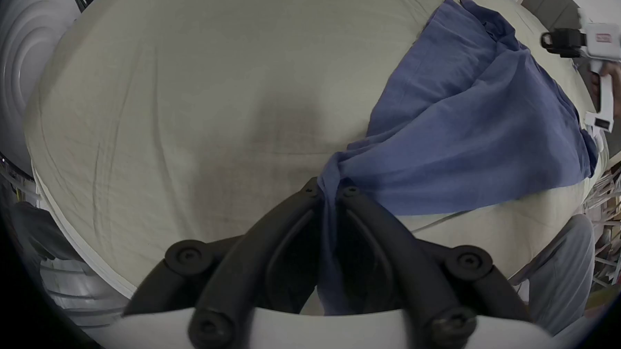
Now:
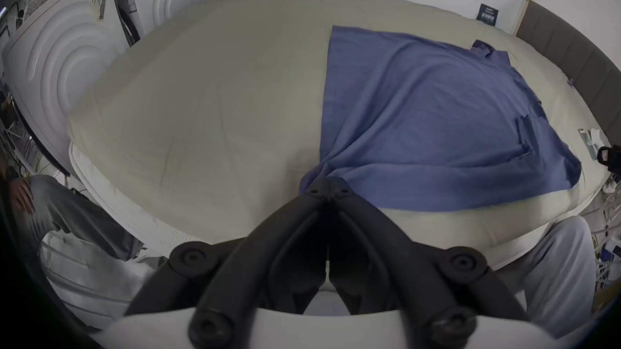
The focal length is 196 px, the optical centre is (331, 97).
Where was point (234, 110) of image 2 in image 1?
[174, 90]
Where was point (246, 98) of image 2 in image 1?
[194, 68]
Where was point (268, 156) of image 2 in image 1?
[233, 185]
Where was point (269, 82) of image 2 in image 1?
[232, 36]
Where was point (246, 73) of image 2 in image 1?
[199, 24]
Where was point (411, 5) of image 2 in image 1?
out of view
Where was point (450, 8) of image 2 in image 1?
out of view
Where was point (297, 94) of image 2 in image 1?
[279, 56]
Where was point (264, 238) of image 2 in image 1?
on the gripper
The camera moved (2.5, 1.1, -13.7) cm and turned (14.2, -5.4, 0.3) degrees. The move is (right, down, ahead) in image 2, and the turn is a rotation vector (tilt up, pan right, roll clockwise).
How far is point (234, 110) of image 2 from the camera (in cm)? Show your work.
Match in image 1: (174, 90)
Lens distortion: too large to triangulate
Depth by eye ≈ 29.1 cm
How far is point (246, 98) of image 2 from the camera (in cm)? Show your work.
Match in image 1: (194, 68)
Lens distortion: too large to triangulate
Depth by eye ≈ 31.1 cm
